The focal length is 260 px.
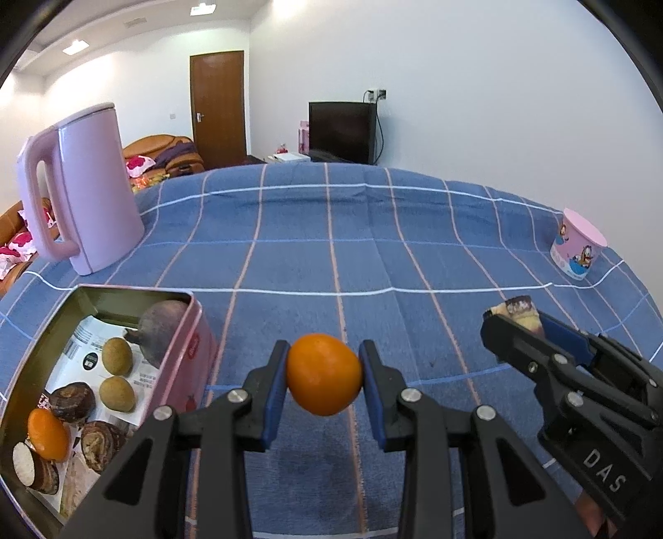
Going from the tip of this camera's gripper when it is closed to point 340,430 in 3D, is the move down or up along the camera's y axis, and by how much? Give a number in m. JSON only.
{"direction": "down", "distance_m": 0.050}

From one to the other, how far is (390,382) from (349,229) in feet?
0.789

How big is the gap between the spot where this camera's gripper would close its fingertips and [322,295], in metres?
0.090

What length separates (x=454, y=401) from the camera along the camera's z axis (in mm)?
139

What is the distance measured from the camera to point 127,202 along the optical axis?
0.258 m

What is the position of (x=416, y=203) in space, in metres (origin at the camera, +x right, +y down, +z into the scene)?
(0.127, -0.110, 0.321)

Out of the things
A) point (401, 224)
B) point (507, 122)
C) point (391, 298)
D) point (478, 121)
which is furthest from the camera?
point (478, 121)

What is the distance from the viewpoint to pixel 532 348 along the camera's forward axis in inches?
3.05

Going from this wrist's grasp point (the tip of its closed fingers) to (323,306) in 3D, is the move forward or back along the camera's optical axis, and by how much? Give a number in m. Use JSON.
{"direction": "forward", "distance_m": 0.077}

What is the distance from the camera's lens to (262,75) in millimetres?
2564

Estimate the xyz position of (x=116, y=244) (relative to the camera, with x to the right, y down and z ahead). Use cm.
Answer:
(-27.8, -5.3, 25.3)

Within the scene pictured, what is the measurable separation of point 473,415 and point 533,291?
263 millimetres

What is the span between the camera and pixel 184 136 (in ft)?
9.179

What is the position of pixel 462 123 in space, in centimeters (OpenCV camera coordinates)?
(68.2, -78.9, 93.0)

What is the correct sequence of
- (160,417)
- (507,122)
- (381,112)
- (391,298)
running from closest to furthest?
(160,417) < (391,298) < (507,122) < (381,112)

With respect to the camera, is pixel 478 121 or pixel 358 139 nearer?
pixel 478 121

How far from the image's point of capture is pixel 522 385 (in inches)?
5.50

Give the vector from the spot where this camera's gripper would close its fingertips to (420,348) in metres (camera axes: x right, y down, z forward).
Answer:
(0.072, 0.013, 0.044)

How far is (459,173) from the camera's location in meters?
1.076

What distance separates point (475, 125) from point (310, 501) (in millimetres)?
1373

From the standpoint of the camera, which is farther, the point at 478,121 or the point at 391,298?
the point at 478,121

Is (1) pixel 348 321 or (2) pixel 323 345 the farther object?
(1) pixel 348 321

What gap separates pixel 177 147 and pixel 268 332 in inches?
139.03

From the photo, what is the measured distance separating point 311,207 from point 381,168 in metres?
0.124

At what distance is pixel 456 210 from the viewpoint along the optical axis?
0.320 metres

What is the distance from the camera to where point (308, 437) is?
0.125m

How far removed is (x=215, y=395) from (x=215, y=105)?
4.368 meters
